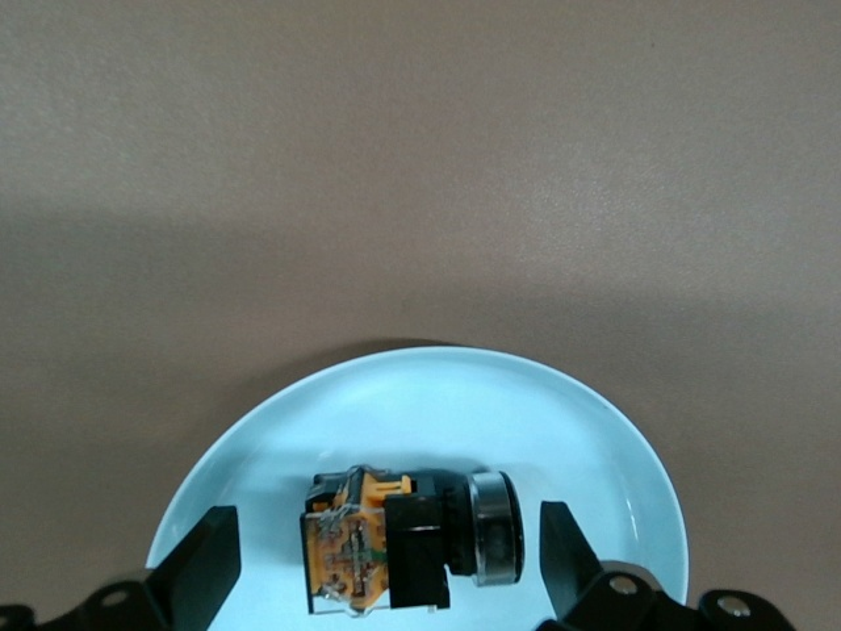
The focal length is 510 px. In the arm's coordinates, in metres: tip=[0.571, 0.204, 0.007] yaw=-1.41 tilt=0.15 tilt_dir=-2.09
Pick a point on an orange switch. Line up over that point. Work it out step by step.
Orange switch: pixel (396, 540)
Going straight down, the gripper lands at: (392, 513)
Error right in the image ≈ 0.000 m
Error up in the image ≈ -0.001 m
Image right, in the arm's axes = (cos(yaw), sin(yaw)) = (cos(-1.41), sin(-1.41)) = (0.160, -0.987)
Image up, in the arm's axes = (-sin(yaw), cos(yaw)) = (0.987, 0.160)
Move = error right * image right + error up * image up = 0.000 * (0.160, -0.987) + (-0.001) * (0.987, 0.160) = (-0.001, 0.000) m
Goal = tip + move = (0.571, 0.204) + (-0.001, 0.000) = (0.570, 0.204) m
Length of the move = sqrt((-0.001)^2 + 0.000^2) = 0.001 m
Lined up already (within 0.02 m)? 0.001 < 0.02, so yes
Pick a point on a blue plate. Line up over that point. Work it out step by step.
Blue plate: pixel (434, 402)
Going straight down, the gripper lands at: (392, 513)
Error right in the image ≈ 0.015 m
Error up in the image ≈ 0.032 m
Image right, in the arm's axes = (cos(yaw), sin(yaw)) = (cos(-1.41), sin(-1.41)) = (0.160, -0.987)
Image up, in the arm's axes = (-sin(yaw), cos(yaw)) = (0.987, 0.160)
Move = error right * image right + error up * image up = 0.015 * (0.160, -0.987) + 0.032 * (0.987, 0.160) = (0.034, -0.010) m
Goal = tip + move = (0.571, 0.204) + (0.034, -0.010) = (0.605, 0.194) m
Length of the move = sqrt(0.034^2 + (-0.010)^2) = 0.035 m
Lined up already (within 0.02 m)? 0.035 >= 0.02, so no
